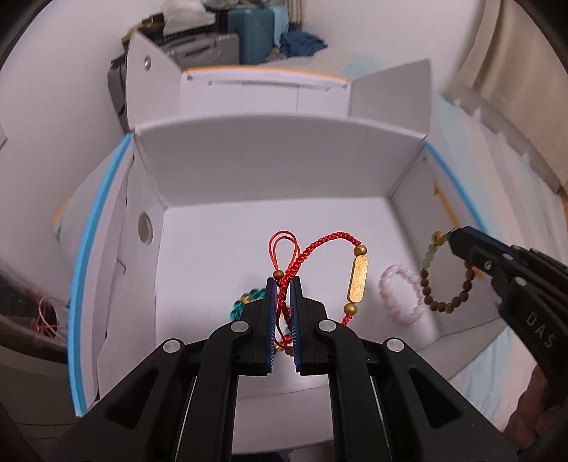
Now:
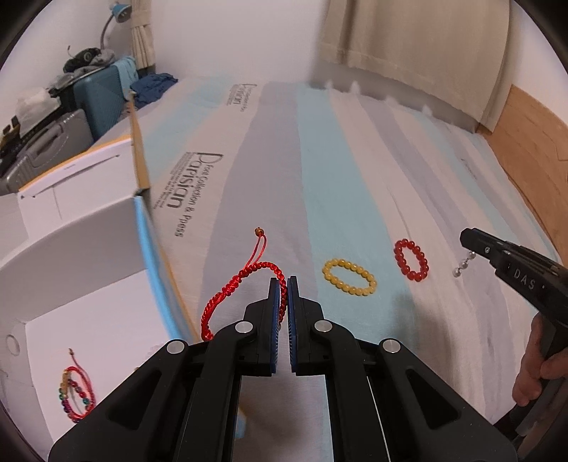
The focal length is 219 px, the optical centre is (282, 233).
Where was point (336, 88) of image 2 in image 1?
[462, 108]
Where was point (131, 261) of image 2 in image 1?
[374, 184]
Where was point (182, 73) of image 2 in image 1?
[333, 41]
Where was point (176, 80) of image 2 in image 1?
[326, 45]
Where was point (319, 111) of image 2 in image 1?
[455, 125]
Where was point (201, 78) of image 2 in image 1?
[350, 52]
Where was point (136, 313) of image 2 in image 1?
[371, 231]
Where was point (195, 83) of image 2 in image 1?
[346, 56]
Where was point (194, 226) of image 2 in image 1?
hidden
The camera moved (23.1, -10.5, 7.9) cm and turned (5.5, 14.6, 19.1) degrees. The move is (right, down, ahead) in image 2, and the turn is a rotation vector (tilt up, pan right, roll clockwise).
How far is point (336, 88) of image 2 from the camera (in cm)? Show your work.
Same point in image 1: (462, 108)
Lens distortion: too large to triangulate
Depth by eye ~ 93.9 cm
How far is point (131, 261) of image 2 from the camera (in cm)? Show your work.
Same point in image 1: (374, 184)
Lens distortion: too large to triangulate
Depth by eye ~ 23.8 cm
